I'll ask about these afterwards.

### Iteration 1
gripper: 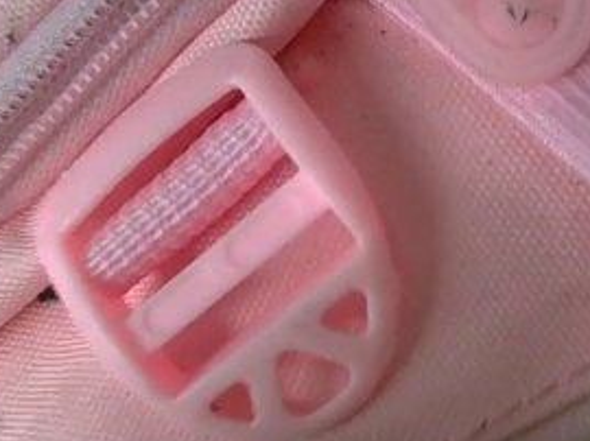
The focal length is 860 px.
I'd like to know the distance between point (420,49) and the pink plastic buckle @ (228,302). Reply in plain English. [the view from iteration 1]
Roughly 34 mm in a straight line.


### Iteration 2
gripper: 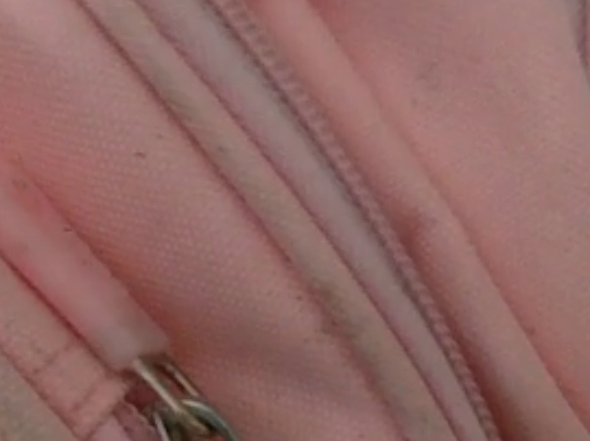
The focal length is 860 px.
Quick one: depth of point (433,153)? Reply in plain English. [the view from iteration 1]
It's roughly 94 mm from the lens.

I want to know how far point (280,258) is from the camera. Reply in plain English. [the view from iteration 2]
Looks like 92 mm.


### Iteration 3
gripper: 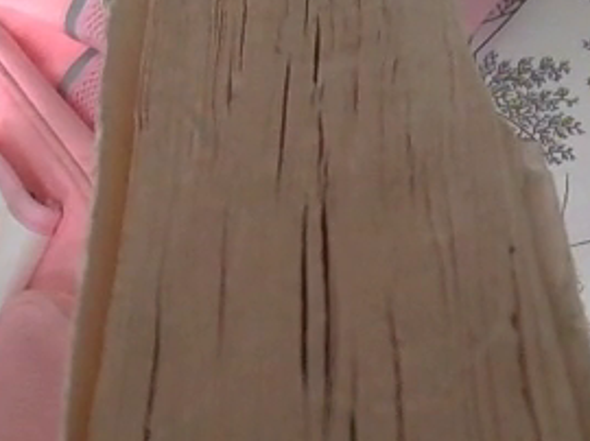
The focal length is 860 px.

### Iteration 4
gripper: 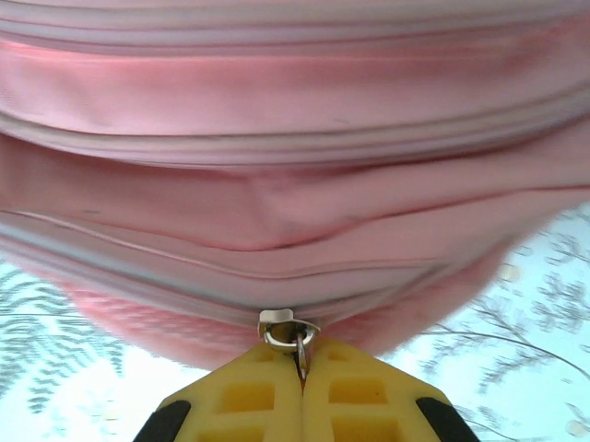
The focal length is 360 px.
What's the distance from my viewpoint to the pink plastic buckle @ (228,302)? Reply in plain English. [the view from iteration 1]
Close to 91 mm.

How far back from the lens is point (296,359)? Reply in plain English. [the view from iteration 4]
The camera is 80 mm from point (296,359).

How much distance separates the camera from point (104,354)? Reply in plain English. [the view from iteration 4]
Maybe 176 mm.

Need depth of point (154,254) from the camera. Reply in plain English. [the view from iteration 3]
Its depth is about 77 mm.

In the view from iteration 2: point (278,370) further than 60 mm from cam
yes

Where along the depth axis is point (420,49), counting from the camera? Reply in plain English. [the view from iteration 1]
Looks like 95 mm.

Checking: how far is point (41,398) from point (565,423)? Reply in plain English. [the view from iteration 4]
They're about 265 mm apart.

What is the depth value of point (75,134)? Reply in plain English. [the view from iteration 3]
Its depth is about 340 mm.

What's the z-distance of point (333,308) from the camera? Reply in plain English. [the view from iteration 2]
I'd say 92 mm.

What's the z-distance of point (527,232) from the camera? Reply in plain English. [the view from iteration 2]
Point (527,232) sits about 102 mm away.

